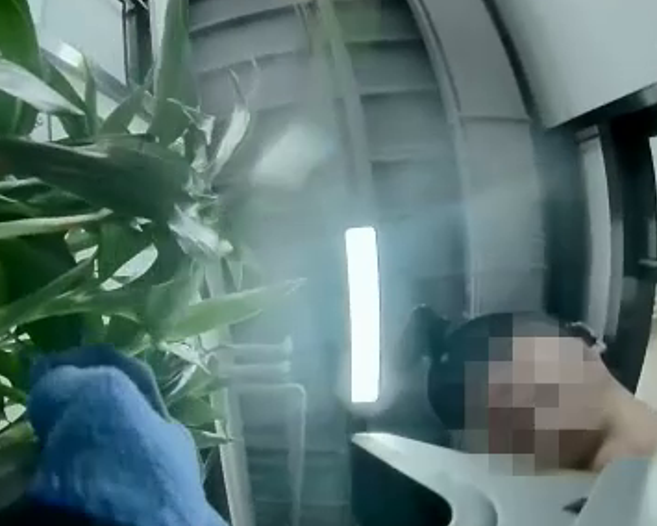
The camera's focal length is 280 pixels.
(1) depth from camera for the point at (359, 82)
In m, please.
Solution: Roughly 2.249 m from the viewpoint.
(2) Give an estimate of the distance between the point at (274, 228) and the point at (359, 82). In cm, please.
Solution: Somewhere around 141.7 cm.
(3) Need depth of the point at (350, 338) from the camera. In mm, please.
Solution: 2036 mm, roughly.
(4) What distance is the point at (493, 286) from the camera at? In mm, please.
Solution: That's 2000 mm.
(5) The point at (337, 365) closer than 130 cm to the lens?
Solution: Nope
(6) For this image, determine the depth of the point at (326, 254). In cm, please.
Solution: Roughly 231.6 cm from the viewpoint.
